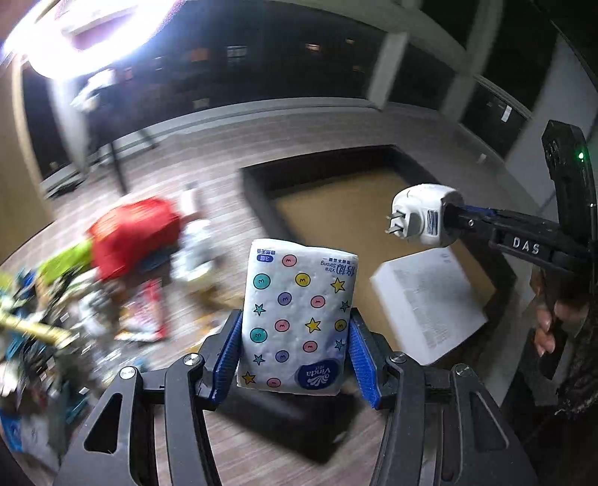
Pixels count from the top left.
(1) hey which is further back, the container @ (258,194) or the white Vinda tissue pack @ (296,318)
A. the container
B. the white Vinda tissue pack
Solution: A
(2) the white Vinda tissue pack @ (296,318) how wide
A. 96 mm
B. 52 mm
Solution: B
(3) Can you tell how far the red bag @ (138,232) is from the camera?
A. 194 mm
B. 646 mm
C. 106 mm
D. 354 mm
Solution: A
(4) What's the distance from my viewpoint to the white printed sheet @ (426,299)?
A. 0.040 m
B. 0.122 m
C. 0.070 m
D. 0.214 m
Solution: D
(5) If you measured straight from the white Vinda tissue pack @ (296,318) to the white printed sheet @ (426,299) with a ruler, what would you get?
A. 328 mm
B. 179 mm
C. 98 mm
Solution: B
